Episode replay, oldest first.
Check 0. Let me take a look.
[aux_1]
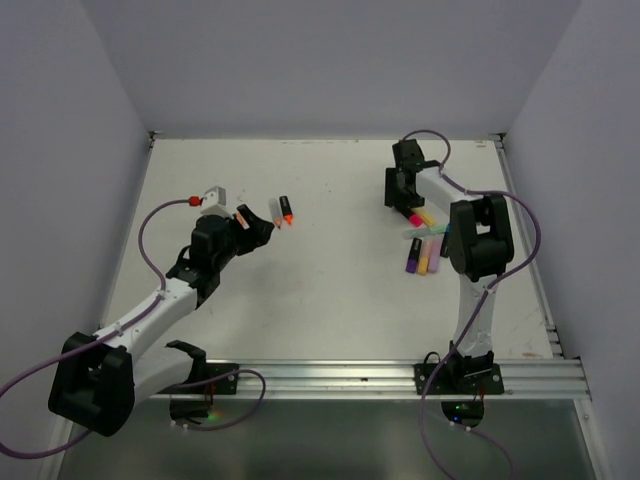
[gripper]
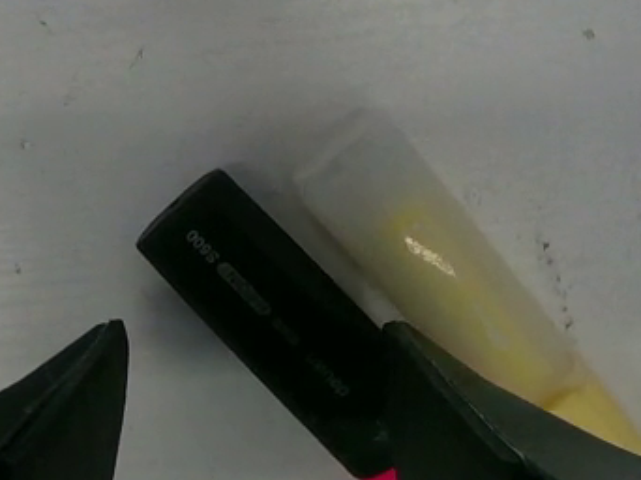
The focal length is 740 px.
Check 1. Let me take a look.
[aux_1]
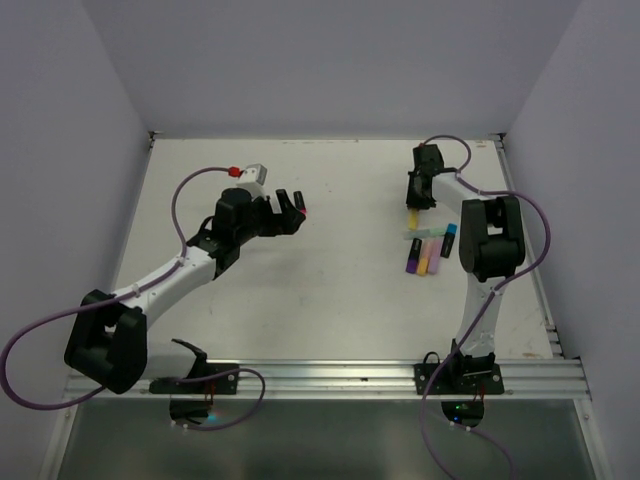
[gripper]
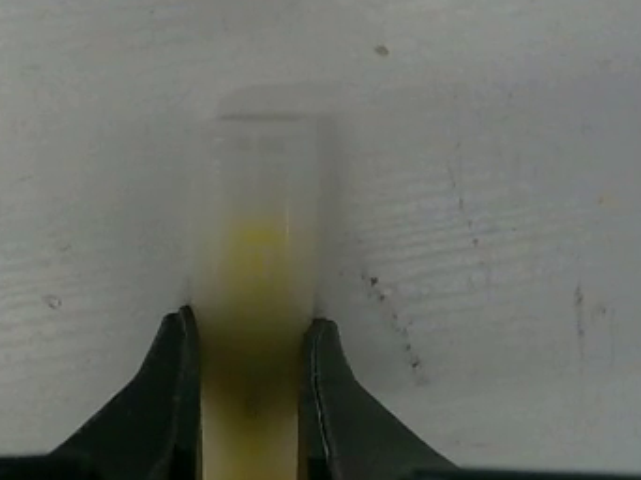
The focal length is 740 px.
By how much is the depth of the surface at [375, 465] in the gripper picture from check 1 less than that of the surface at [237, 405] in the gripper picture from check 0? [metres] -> 0.094
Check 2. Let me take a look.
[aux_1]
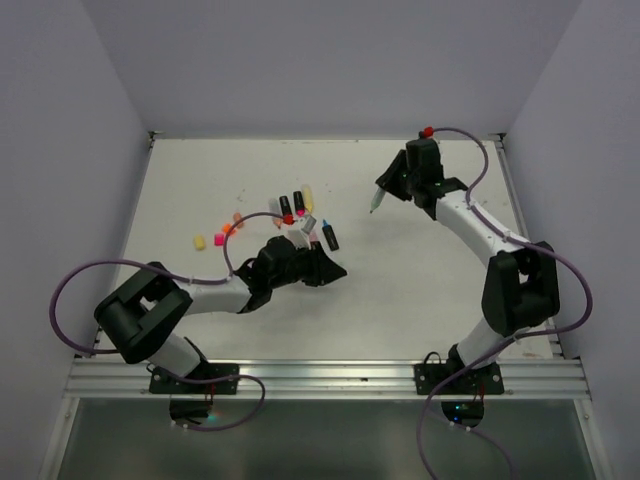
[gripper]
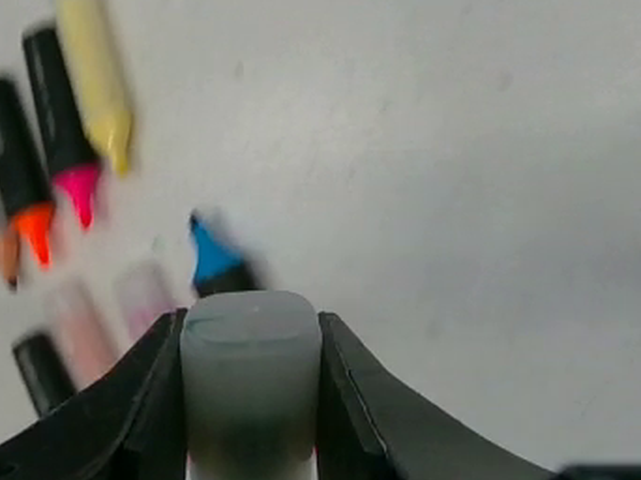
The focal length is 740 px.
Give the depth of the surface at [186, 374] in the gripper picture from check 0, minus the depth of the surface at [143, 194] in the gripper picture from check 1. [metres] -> 0.026
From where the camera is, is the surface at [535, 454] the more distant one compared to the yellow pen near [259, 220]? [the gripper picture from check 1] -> Yes.
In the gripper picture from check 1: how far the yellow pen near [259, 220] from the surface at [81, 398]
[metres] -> 0.056
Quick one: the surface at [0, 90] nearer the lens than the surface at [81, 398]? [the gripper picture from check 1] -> Yes.
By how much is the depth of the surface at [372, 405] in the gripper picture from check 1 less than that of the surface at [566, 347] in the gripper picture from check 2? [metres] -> 0.163
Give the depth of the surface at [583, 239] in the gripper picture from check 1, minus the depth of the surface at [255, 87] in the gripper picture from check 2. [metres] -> -0.146
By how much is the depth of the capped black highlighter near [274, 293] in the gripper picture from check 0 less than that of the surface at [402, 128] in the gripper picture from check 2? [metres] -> 0.125
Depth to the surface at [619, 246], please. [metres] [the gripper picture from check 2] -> 0.249
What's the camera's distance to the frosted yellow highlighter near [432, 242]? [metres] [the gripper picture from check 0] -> 0.151
